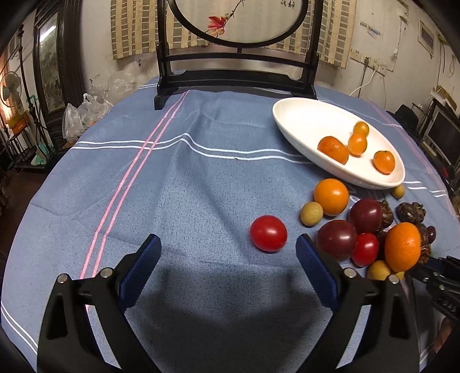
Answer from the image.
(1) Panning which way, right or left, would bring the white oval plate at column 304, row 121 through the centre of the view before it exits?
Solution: right
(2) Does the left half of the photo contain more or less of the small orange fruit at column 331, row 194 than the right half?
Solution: less
